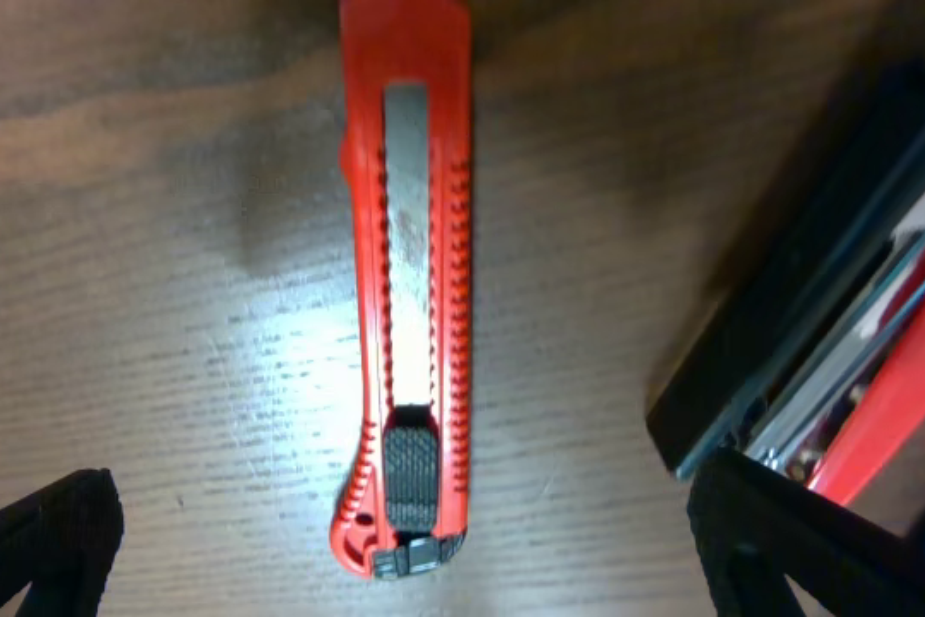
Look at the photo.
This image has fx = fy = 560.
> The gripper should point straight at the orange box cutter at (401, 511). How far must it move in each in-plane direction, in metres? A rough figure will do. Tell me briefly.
Roughly 0.00 m right and 0.04 m down.
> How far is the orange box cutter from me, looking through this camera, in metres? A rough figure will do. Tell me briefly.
Looks like 0.14 m.
